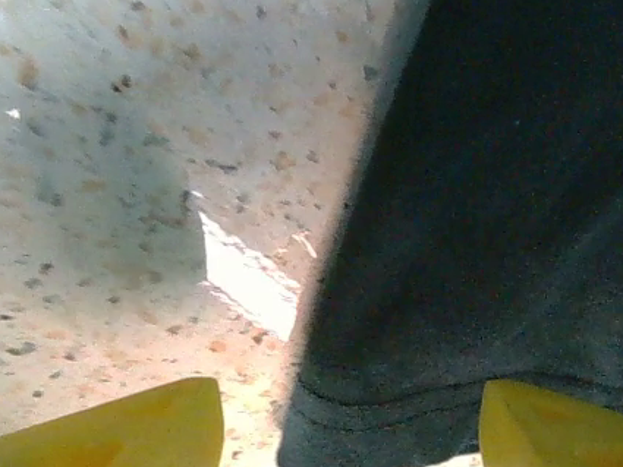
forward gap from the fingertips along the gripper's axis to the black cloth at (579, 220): 3.6 centimetres
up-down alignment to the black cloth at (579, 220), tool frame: up by 1.5 centimetres
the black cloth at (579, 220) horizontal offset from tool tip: right by 4.7 centimetres
